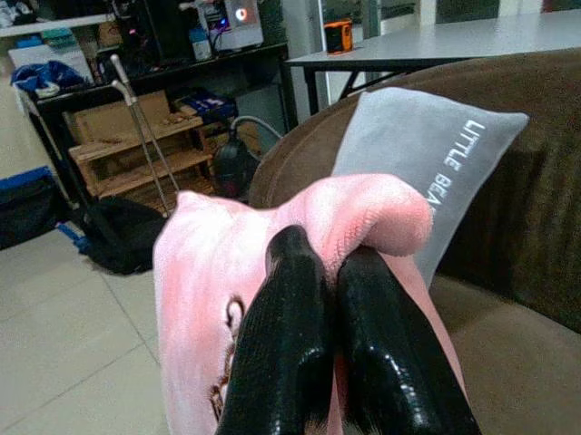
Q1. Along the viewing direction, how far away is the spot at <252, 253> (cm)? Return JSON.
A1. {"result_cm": 14.0}

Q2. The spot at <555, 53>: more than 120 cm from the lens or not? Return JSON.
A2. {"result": false}

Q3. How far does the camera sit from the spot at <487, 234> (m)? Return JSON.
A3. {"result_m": 0.597}

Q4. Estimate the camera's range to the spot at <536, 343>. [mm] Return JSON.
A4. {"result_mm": 521}

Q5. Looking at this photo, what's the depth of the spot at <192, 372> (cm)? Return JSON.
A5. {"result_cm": 15.9}

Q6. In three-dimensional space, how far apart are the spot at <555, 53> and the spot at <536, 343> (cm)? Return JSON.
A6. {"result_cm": 44.0}

